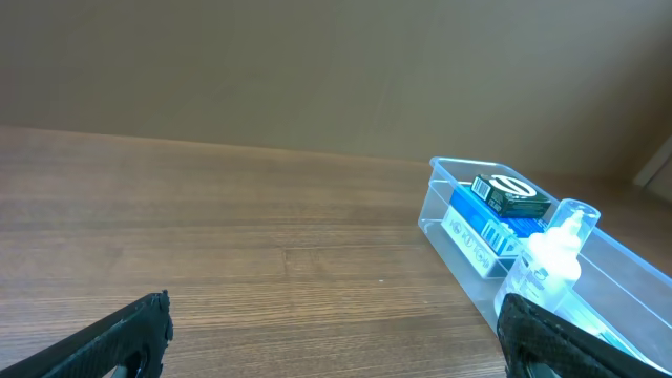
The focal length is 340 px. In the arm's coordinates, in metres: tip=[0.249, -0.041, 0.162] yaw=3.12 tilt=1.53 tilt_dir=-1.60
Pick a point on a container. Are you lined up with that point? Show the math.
Container: at (616, 305)
Where the gripper would land, going straight down: below the picture
Error right in the picture ≈ 0.311 m
Error up in the picture ≈ 0.177 m
Picture right, in the arm's axes = (cos(yaw), sin(yaw)) = (cos(3.12), sin(3.12)) = (-1.000, 0.022)
Picture up, in the arm's axes = (-sin(yaw), cos(yaw)) = (-0.022, -1.000)
Move = error right × picture right + error up × picture up = 0.311 × (-1.000, 0.022) + 0.177 × (-0.022, -1.000) = (-0.315, -0.170) m
New position = tip + move = (0.249, -0.041) + (-0.315, -0.170) = (-0.066, -0.211) m
Length of the move = √((-0.315)² + (-0.170)²) = 0.358 m
Lined up (within 0.02 m)? 0.358 ≥ 0.02, so no
